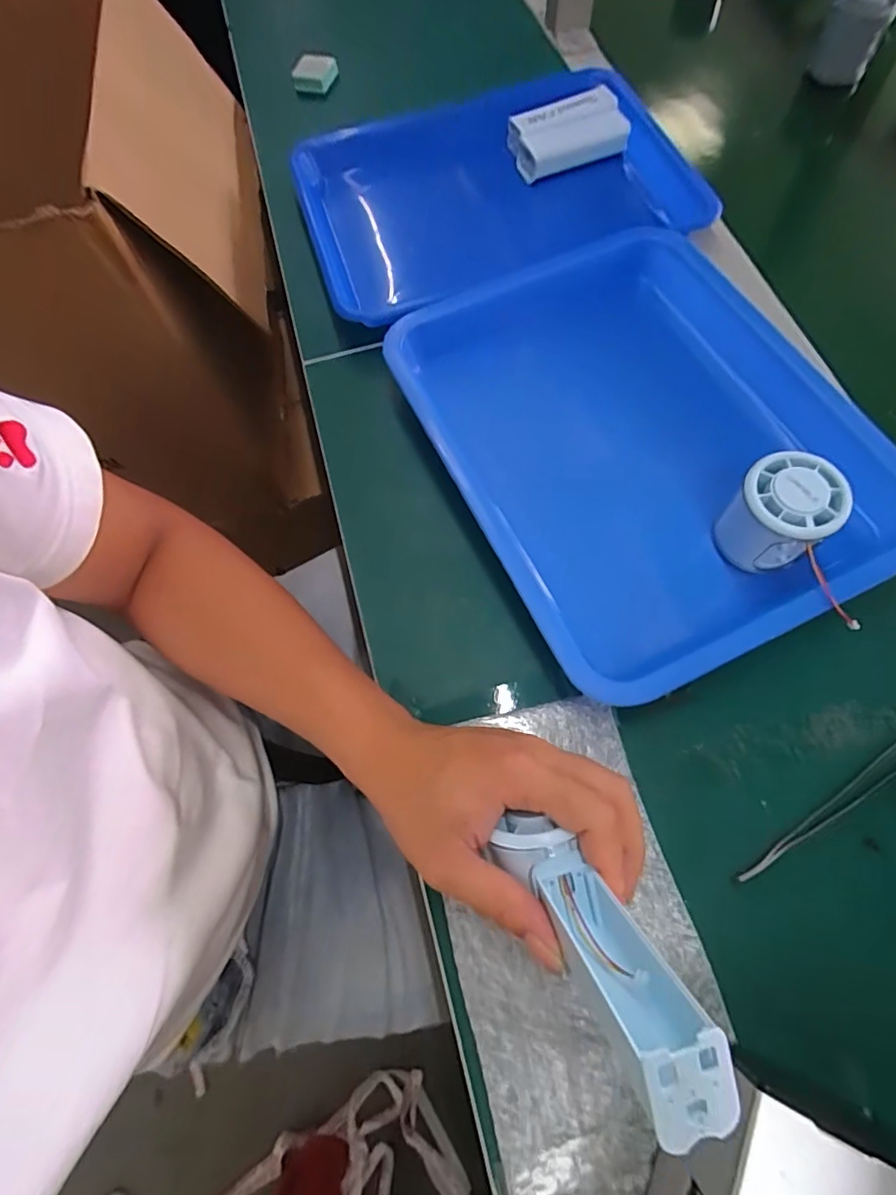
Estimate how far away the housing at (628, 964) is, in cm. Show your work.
Endpoints: (531, 813), (720, 1140)
Real size ≈ 14.4 cm
Apparent size = √((720 - 531)² + (1140 - 813)²) = 378 px
Focal length ≈ 550 px
Depth = focal length × real size / apparent size = 550 × 14.4 / 378 = 21.0 cm
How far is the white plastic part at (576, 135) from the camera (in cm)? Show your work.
Endpoints: (511, 153), (624, 115)
Real size ≈ 11.1 cm
Apparent size = √((624 - 511)² + (153 - 115)²) = 119 px
Depth = focal length × real size / apparent size = 550 × 11.1 / 119 = 51.3 cm
